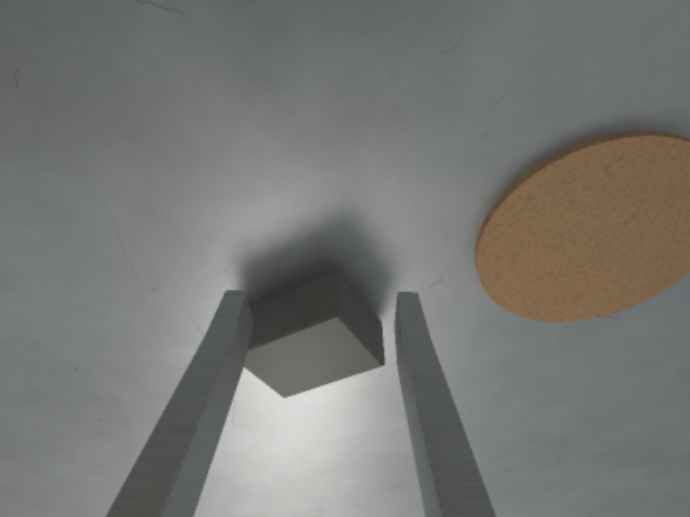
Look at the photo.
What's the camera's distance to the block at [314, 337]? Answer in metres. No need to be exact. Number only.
0.18
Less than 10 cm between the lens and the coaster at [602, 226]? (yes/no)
no
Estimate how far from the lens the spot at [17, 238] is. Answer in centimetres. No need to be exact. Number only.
18
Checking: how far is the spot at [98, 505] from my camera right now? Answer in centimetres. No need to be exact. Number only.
38
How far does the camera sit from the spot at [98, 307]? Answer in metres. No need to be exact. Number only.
0.21
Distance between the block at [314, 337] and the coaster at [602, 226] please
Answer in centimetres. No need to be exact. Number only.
12
